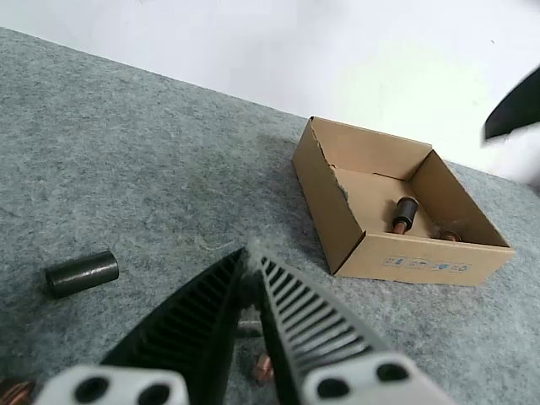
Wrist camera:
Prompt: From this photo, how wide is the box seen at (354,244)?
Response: 18 centimeters

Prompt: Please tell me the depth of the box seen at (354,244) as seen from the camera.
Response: 27 centimeters

